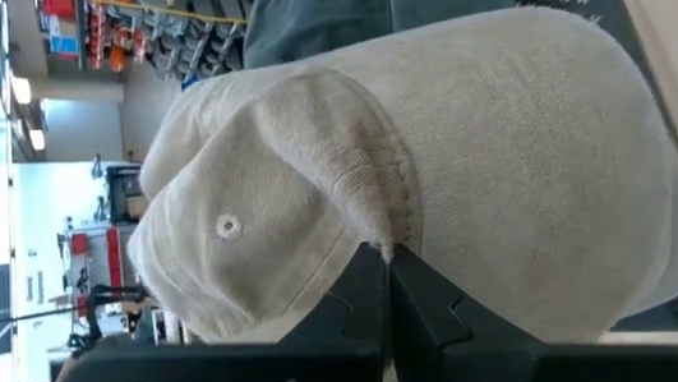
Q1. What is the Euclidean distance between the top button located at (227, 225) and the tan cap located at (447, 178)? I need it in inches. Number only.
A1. 2.6

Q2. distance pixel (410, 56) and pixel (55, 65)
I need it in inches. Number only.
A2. 234.4

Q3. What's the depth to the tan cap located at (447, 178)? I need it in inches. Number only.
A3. 4.6

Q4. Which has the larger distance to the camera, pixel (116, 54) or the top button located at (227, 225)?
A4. pixel (116, 54)

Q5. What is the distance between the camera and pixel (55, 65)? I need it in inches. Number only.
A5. 191.4

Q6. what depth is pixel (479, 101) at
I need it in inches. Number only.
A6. 4.8

